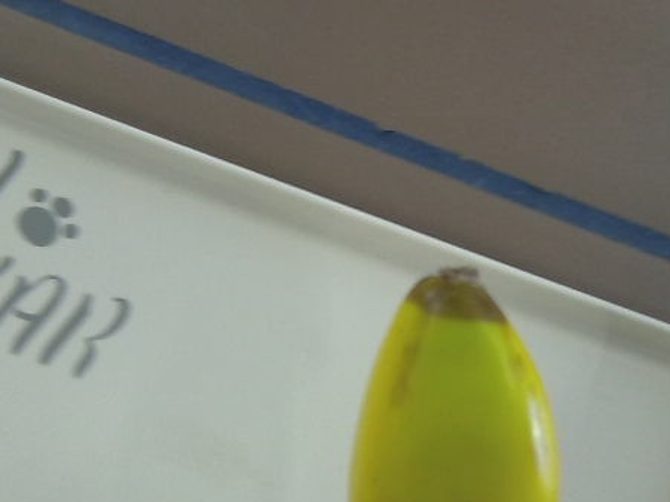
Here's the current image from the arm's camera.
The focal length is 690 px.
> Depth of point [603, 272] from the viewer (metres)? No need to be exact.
It's about 0.25m away.
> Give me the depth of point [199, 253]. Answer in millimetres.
Roughly 244mm from the viewpoint.
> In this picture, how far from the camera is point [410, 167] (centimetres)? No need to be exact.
I'd say 26cm.
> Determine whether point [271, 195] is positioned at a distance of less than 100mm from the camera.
No.
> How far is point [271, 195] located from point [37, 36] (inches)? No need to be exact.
That's roughly 4in.
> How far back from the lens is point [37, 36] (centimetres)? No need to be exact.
Roughly 25cm.
